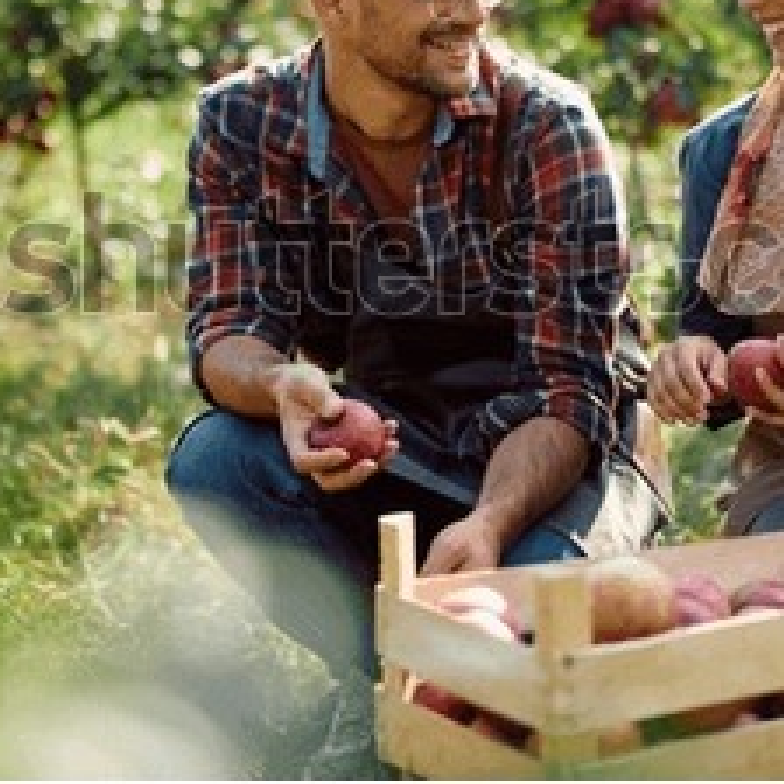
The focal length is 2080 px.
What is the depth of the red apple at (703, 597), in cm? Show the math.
Endpoints: (675, 600), (731, 600)
Physical size ≈ 5.4 cm
Size in the image = 731 - 675 = 56 px
Depth = focal length * physical size / size in the image = 2080 * 5.4 / 56 = 200.6 cm
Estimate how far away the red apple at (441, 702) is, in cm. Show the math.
Endpoints: (414, 688), (474, 719)
Physical size ≈ 6.2 cm
Size in the image = sqrt((474 - 414)^2 + (719 - 688)^2) = 68 px
Depth = focal length * physical size / size in the image = 2080 * 6.2 / 68 = 189.6 cm
